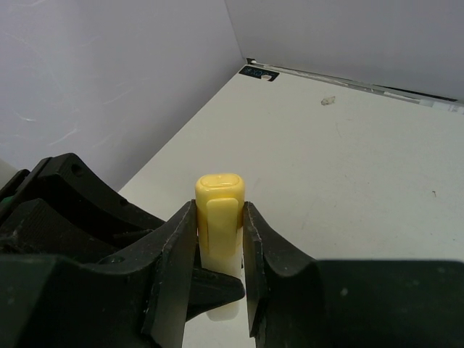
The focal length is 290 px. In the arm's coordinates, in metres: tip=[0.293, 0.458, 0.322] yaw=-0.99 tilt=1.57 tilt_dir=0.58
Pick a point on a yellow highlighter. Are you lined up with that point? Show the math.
Yellow highlighter: at (220, 192)
Where the gripper would land if lowered vertically: (220, 209)
Offset right in the image ≈ 0.007 m
Offset up in the image ≈ -0.006 m (measured parallel to the ground, though from here the point appears above the landing spot)
Image right, in the arm's axes = (cos(yaw), sin(yaw)) = (cos(-0.99), sin(-0.99)) = (0.549, -0.836)
Image up, in the arm's axes = (-sin(yaw), cos(yaw)) = (0.836, 0.549)
Move = offset right · image right + offset up · image up = 0.007 · (0.549, -0.836) + (-0.006) · (0.836, 0.549) = (-0.001, -0.009) m
Target = tip + move = (0.293, 0.458) + (-0.001, -0.009) = (0.292, 0.449) m
Length of the move = √((-0.001)² + (-0.009)²) = 0.009 m
Lined up (within 0.02 m)? 0.009 < 0.02, so yes
